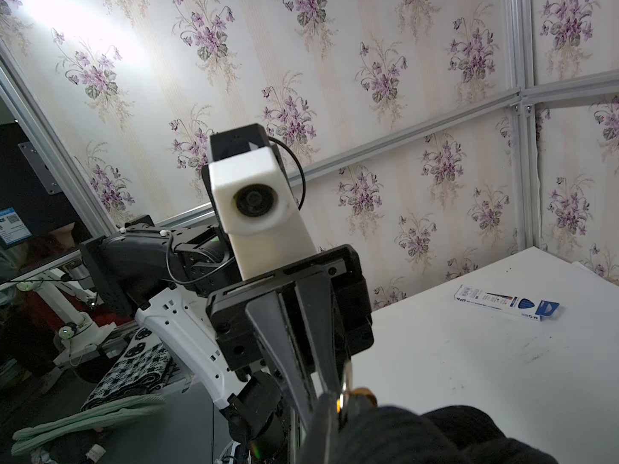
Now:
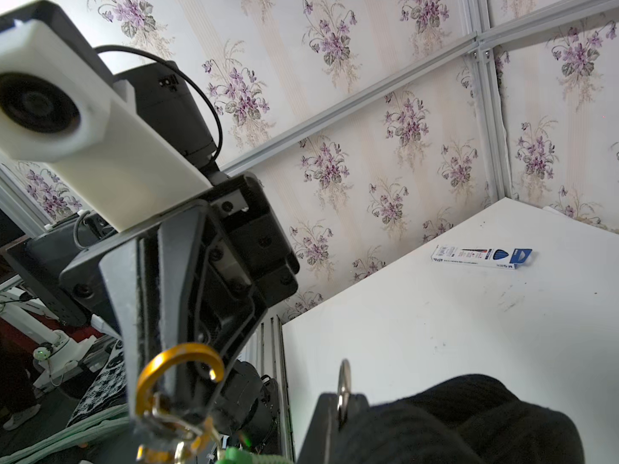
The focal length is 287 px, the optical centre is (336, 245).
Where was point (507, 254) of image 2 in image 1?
[533, 304]
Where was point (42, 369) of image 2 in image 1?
[63, 347]
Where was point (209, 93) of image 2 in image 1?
[265, 117]
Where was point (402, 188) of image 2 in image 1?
[431, 224]
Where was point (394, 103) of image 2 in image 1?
[433, 143]
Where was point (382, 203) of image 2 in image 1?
[410, 235]
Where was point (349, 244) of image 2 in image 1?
[373, 271]
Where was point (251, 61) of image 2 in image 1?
[306, 91]
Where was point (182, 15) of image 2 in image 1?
[251, 46]
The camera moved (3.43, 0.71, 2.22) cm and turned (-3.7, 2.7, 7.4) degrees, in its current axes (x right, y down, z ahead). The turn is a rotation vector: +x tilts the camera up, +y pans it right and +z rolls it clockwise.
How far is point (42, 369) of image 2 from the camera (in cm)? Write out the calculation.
In image 1: (63, 347)
Lens distortion: small, but non-square pixels can throw off triangulation
Estimated depth: about 103.4 cm
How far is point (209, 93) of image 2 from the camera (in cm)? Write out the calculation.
In image 1: (265, 117)
Lens distortion: small, but non-square pixels can throw off triangulation
Estimated depth: about 58.6 cm
